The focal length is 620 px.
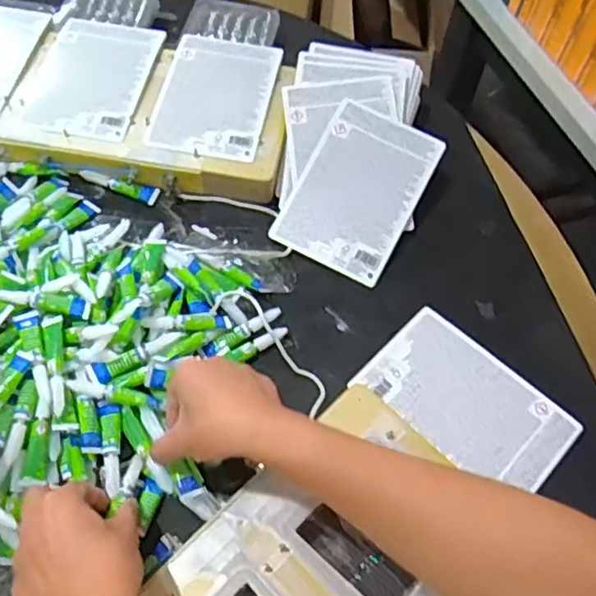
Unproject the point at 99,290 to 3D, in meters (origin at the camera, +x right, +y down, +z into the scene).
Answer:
(-0.174, -0.007, 0.537)

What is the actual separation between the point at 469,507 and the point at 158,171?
0.438 meters

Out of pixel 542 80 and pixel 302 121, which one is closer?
pixel 302 121

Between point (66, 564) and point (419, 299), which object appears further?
point (419, 299)

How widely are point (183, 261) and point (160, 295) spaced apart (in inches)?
1.55

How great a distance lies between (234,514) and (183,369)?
113mm

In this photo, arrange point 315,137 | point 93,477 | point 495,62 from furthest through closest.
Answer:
1. point 495,62
2. point 315,137
3. point 93,477

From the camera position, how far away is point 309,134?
635 mm

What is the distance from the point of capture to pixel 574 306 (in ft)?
1.953

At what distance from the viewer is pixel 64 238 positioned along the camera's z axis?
0.576m

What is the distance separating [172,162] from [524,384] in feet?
1.285

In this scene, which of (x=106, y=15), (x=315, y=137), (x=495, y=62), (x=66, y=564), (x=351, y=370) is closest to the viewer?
(x=66, y=564)

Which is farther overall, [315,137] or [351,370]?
[315,137]

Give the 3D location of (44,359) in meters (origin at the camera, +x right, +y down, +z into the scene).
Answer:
(-0.204, 0.050, 0.490)

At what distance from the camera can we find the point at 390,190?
0.617 m

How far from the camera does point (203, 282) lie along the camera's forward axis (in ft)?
1.834

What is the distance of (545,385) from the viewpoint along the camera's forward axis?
558 mm

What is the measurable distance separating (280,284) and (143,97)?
254mm

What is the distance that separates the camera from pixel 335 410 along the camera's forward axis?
19.57 inches

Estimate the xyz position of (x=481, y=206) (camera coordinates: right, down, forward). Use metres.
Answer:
(0.192, -0.096, 0.653)

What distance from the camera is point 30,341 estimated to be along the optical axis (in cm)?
49.4

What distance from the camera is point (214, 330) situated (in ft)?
1.781

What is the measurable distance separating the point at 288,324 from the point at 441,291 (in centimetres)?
15.3
